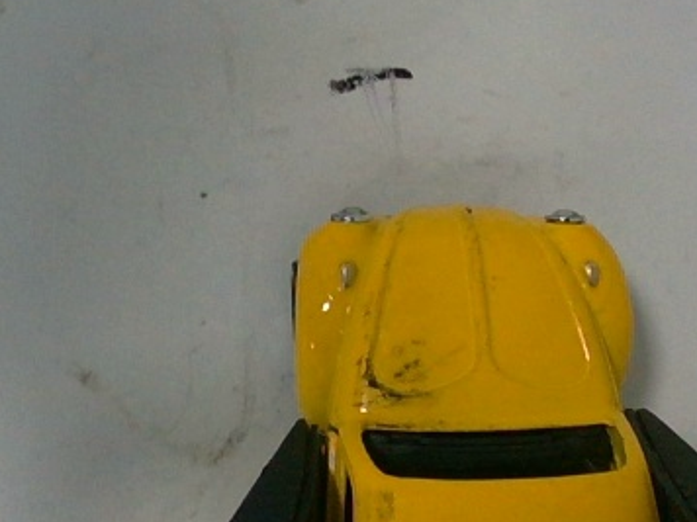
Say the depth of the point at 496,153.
13.3 centimeters.

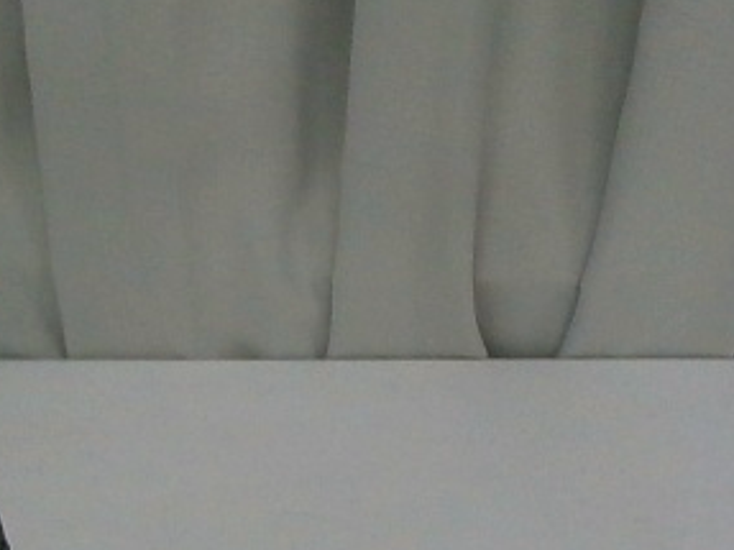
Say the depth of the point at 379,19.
42.3 centimeters.

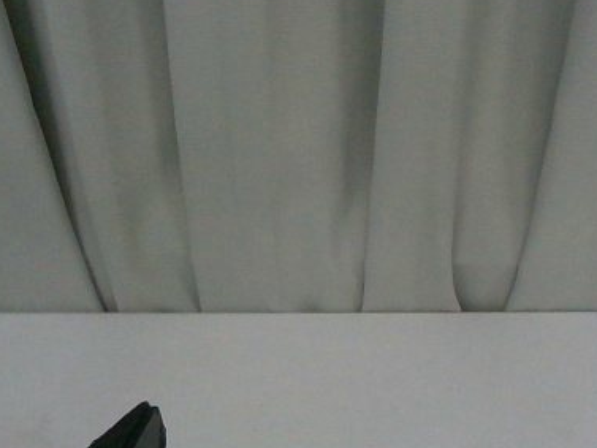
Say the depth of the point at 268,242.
51.2 centimeters.

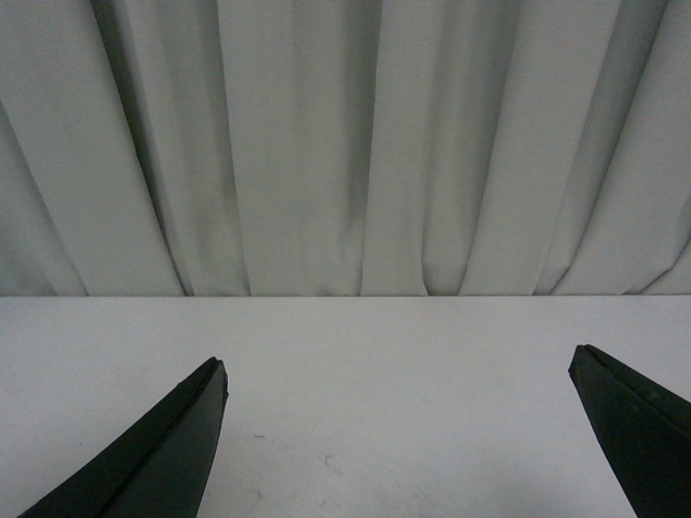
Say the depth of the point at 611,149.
44.2 centimeters.

